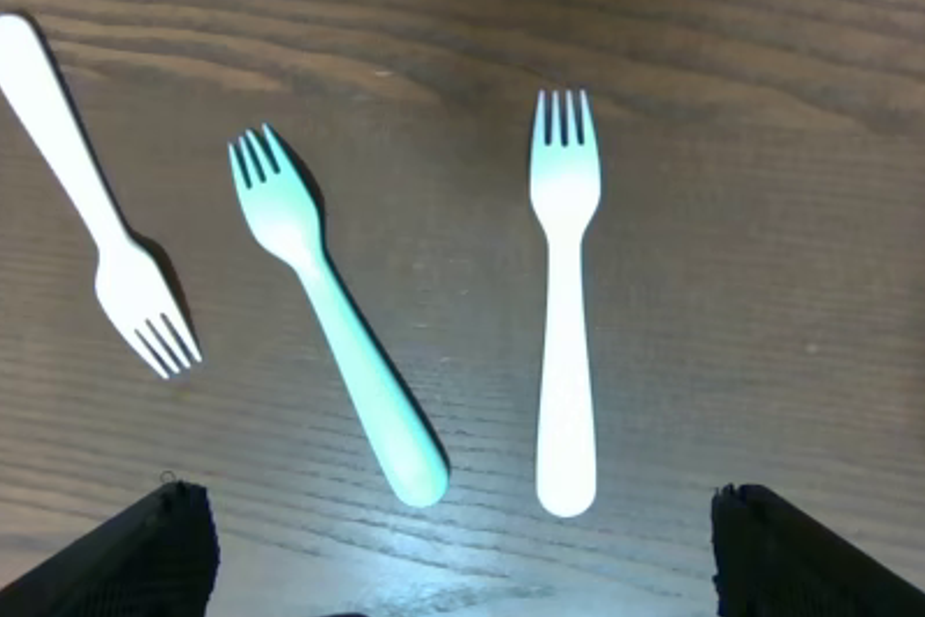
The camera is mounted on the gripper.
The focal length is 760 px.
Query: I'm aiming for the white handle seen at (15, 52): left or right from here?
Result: The white handle seen at (15, 52)? left.
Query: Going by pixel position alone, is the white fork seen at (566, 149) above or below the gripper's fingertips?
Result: The white fork seen at (566, 149) appears above the gripper's fingertips in the photo.
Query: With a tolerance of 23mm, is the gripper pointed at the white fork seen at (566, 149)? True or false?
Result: False.
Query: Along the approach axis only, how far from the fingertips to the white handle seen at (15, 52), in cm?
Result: Roughly 23.3cm.
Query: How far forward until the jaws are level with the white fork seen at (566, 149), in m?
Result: Approximately 0.197m.
